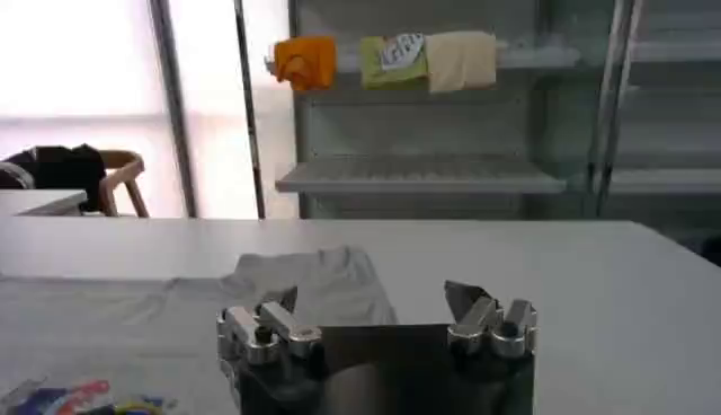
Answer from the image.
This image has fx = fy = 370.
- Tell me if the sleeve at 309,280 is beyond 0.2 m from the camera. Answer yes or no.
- yes
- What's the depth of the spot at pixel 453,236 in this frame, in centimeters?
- 58.0 cm
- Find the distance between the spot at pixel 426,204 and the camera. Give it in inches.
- 59.6 in
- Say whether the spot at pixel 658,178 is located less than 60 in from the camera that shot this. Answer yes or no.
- yes
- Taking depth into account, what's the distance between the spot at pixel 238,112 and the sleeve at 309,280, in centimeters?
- 154.1 cm
